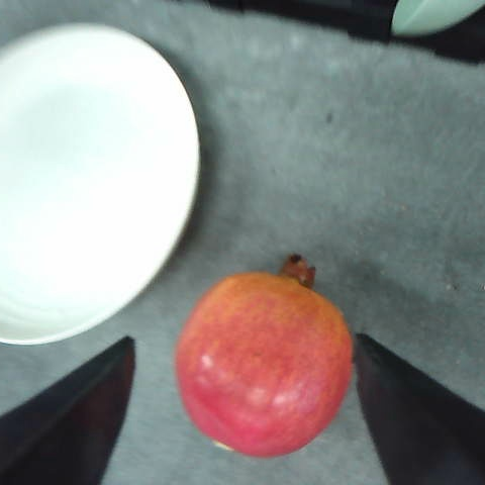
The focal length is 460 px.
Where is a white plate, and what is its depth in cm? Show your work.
Position in the image: (54, 182)
Edges: (42, 343), (72, 25)
Size in the image = √((72 − 42)² + (343 − 25)²) = 319 px
True size ≈ 19.7 cm
Depth = focal length × true size ÷ size in the image = 460 × 19.7 ÷ 319 = 28.4 cm
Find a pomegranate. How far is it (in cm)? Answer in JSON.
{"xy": [265, 362], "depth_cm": 16.8}
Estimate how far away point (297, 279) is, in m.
0.202
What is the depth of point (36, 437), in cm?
7.7
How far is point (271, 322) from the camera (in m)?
0.174
